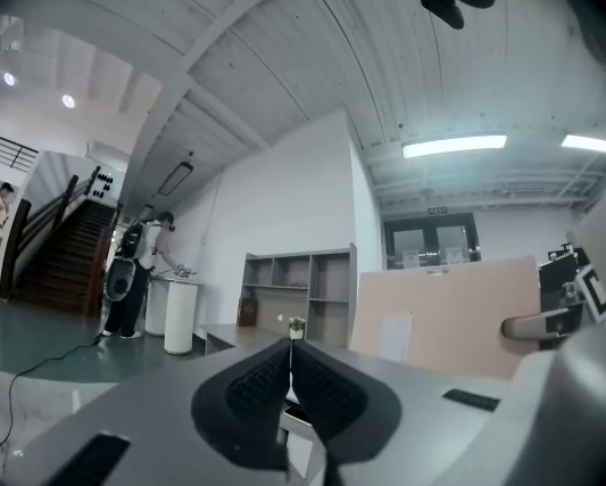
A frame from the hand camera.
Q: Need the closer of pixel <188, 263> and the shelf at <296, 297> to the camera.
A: The shelf at <296, 297>
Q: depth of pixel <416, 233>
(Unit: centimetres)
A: Approx. 320.8cm
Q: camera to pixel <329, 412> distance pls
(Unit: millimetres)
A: Approx. 62mm
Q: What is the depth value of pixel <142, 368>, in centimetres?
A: Approx. 75.7cm
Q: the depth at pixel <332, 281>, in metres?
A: Approx. 1.058m
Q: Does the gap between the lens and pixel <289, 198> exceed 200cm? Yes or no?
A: No
